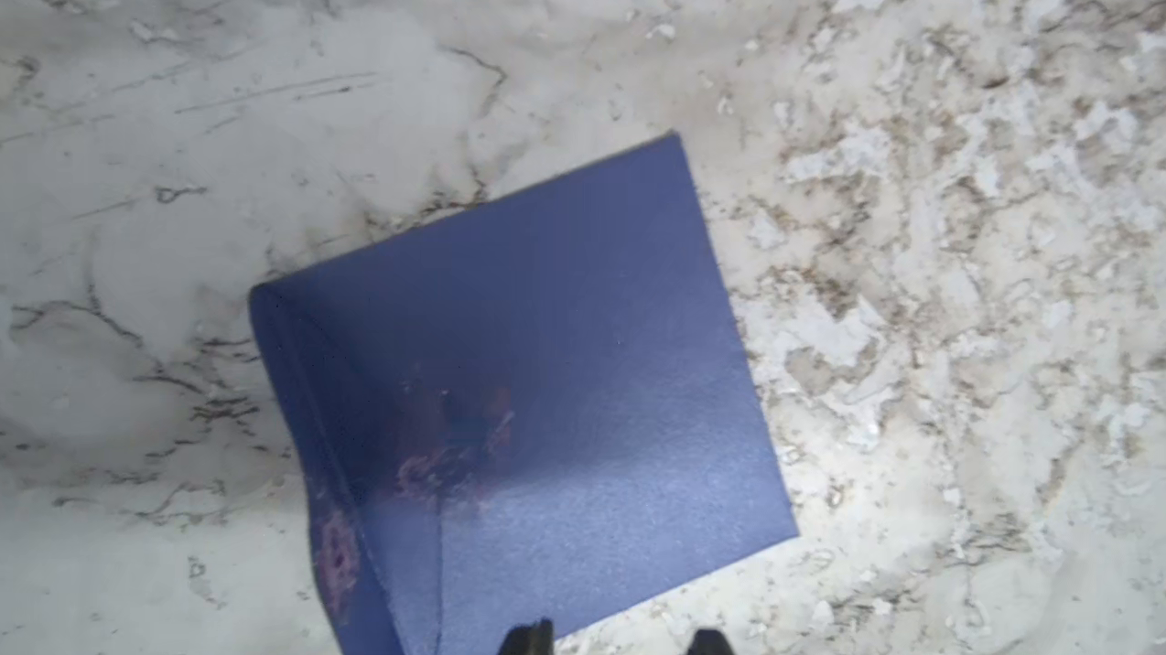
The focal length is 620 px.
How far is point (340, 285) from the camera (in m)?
0.15
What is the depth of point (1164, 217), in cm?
18.2
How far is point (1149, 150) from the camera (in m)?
0.18
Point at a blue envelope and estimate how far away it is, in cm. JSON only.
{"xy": [556, 359], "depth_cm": 16.3}
